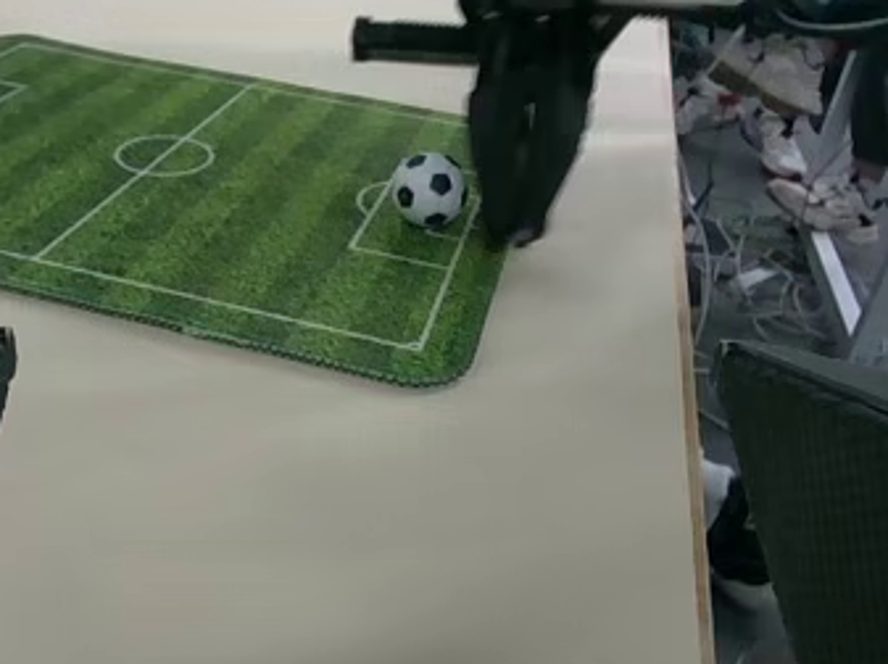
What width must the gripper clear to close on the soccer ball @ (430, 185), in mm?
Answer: About 22 millimeters.
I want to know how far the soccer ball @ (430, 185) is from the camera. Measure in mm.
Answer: About 315 millimeters.
